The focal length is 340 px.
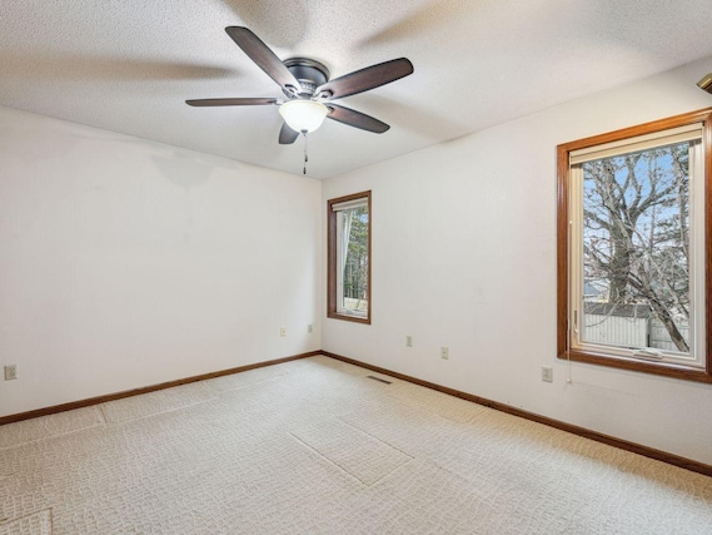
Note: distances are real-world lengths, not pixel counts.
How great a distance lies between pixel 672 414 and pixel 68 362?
453cm

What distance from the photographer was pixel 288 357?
445cm

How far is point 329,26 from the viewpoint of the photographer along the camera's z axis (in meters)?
1.78

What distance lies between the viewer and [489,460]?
2.21 meters

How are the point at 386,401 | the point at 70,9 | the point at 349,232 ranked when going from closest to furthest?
the point at 70,9 < the point at 386,401 < the point at 349,232

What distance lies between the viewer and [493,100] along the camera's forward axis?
2580 mm

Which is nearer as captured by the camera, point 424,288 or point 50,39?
point 50,39

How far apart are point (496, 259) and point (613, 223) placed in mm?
862

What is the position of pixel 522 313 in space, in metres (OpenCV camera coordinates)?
(1.39, 0.39, 2.89)

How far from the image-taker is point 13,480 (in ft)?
6.29

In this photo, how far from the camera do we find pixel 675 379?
2.20 meters

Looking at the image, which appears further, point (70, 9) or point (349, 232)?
point (349, 232)

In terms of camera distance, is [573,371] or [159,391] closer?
[573,371]

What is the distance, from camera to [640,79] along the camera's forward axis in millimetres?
2320

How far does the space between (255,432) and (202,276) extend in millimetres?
1891

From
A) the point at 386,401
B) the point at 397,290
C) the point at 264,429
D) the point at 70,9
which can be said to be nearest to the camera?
the point at 70,9

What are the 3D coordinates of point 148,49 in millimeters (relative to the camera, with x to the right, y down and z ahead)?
(-1184, -1238, 1914)

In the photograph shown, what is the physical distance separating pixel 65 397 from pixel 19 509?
140 cm

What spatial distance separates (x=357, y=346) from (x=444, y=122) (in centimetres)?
276

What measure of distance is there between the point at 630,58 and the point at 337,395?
3.30 meters

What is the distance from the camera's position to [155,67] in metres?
2.09

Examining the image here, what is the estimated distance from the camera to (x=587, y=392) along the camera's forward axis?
2.54 m

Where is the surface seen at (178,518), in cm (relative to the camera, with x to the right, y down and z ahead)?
(-88, 123, 166)
